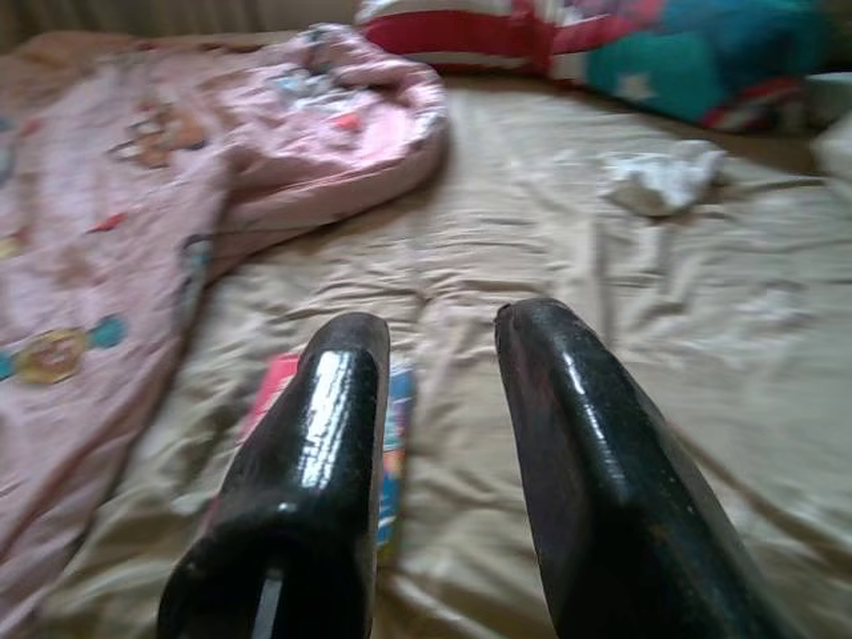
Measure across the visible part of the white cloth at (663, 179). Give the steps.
Actual size: about 17.1 cm
Opposite edges: (600, 190), (718, 171)
Apparent size = sqrt((718 - 600)^2 + (190 - 171)^2) = 120 px
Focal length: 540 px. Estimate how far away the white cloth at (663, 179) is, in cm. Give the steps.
Depth = focal length * actual size / apparent size = 540 * 17.1 / 120 = 77.0 cm
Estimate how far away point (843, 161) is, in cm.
72.8
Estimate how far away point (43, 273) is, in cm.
62.9
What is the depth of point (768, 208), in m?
0.735
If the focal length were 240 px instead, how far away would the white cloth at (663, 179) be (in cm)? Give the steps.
Depth = focal length * actual size / apparent size = 240 * 17.1 / 120 = 34.2 cm
